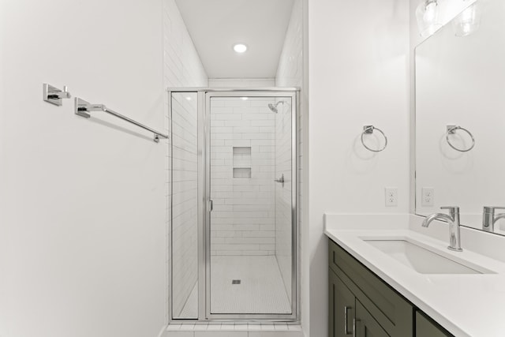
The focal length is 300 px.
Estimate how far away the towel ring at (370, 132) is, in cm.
189.6
